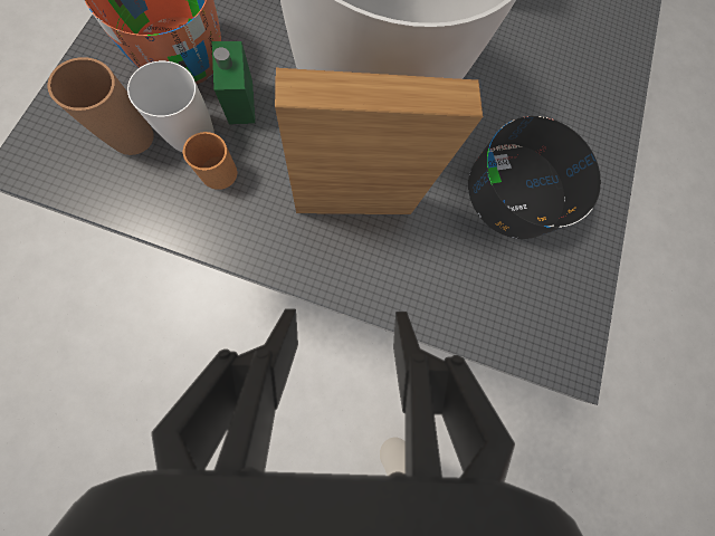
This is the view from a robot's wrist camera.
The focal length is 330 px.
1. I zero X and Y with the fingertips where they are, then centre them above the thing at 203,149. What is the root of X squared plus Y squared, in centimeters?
24.8
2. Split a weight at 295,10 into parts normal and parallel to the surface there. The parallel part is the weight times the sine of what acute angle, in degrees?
86
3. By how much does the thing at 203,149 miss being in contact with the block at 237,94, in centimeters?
4.7
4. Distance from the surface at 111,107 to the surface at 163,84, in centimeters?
7.2
